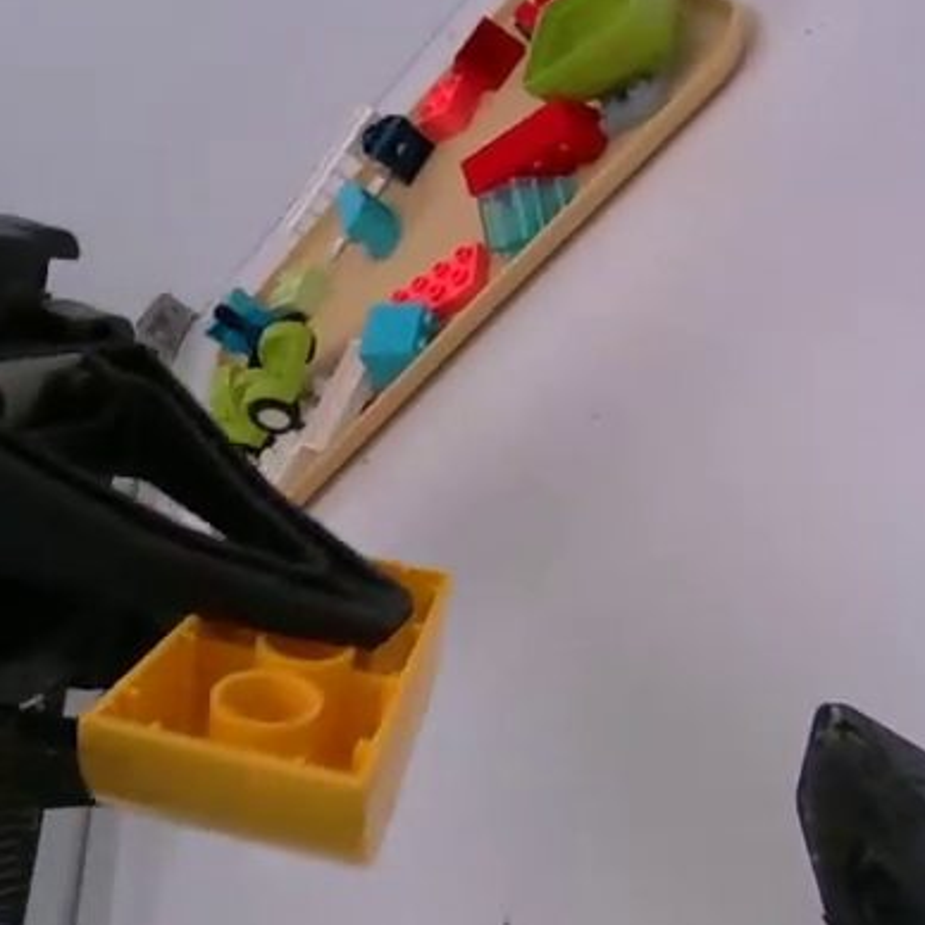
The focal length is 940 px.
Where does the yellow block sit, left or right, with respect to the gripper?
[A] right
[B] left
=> [B] left
